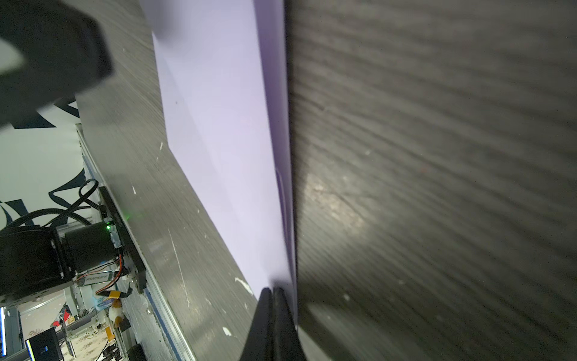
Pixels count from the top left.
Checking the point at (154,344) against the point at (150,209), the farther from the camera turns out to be the point at (154,344).
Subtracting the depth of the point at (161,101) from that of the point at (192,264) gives 0.04 meters.
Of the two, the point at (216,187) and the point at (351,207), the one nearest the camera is the point at (351,207).
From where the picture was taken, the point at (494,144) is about 0.04 meters away.
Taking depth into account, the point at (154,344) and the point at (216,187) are 0.46 meters apart.
